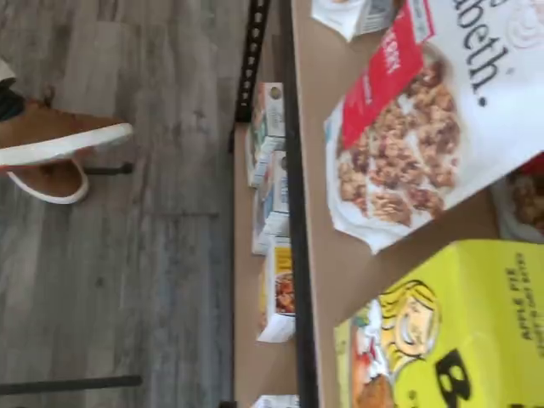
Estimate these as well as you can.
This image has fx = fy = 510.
What's the distance to the spot at (330, 34) from the camera position?

46.0 cm

which is deeper the spot at (319, 40) or the spot at (206, 140)

the spot at (206, 140)

What's the range from the camera to the spot at (16, 41)?

130.2 cm

Say the depth of the spot at (21, 214).

109.3 cm

depth of the spot at (202, 350)

102.2 cm

Estimate the real-world distance between the spot at (114, 389) and the spot at (202, 350).

17.6 cm

Depth of the spot at (114, 389) from the viewer?

96.5 cm

